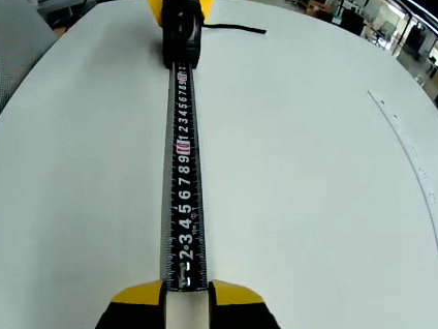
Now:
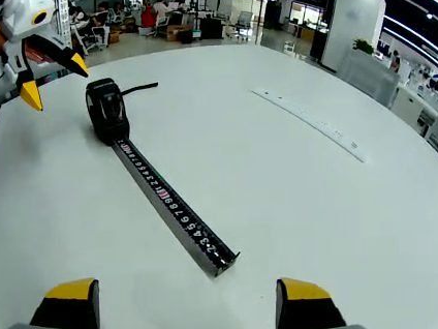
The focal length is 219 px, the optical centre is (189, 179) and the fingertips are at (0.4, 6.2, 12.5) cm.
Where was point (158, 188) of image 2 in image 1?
[183, 138]
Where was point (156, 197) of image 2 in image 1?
[172, 146]
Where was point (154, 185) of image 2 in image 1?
[181, 132]
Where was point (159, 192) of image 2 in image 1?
[180, 144]
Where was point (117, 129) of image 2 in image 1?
[184, 54]
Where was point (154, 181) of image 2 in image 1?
[185, 127]
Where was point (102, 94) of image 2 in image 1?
[176, 7]
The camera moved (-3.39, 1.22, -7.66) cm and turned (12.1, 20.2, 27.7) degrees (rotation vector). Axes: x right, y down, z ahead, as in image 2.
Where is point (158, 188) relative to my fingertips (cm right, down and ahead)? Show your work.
In image 1: (183, 138)
Lens distortion: small
With the camera's turn undone = (183, 138) rotated by (-12.1, -20.2, -27.7) degrees = (96, 209)
Parallax in x = 96 - 158 = -62 px
Pixels from centre = 96 - 189 = -93 px
Depth = (focal length × move right - pixels from centre × move ahead) / parallax = (219 × (-3.39) - (-93) × (-7.66)) / (-62) = (-742.41 - 712.38) / (-62) = -1454.79 / (-62) = 23.5 cm
Right of the camera = (x - centre x) × depth / focal length = (158 - 189) × 23.5 / 219 = -3.3 cm
Down from the camera = (y - centre y) × depth / focal length = (188 - 179) × 23.5 / 219 = 1.0 cm
Offset = (right, down, depth) - fingertips = (-3.3, 1.0, 23.5) - (0.4, 6.2, 12.5) = (-3.7, -5.2, 11.0) cm
Between the fingers? no
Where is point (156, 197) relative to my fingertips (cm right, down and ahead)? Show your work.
In image 1: (172, 146)
Lens distortion: small
With the camera's turn undone = (172, 146) rotated by (-12.1, -20.2, -27.7) degrees = (88, 223)
Parallax in x = 88 - 156 = -68 px
Pixels from centre = 88 - 189 = -101 px
Depth = (focal length × move right - pixels from centre × move ahead) / parallax = (219 × (-3.39) - (-101) × (-7.66)) / (-68) = (-742.41 - 773.66) / (-68) = -1516.07 / (-68) = 22.3 cm
Right of the camera = (x - centre x) × depth / focal length = (156 - 189) × 22.3 / 219 = -3.4 cm
Down from the camera = (y - centre y) × depth / focal length = (197 - 179) × 22.3 / 219 = 1.8 cm
Offset = (right, down, depth) - fingertips = (-3.4, 1.8, 22.3) - (0.4, 6.2, 12.5) = (-3.8, -4.4, 9.8) cm
Between the fingers? no
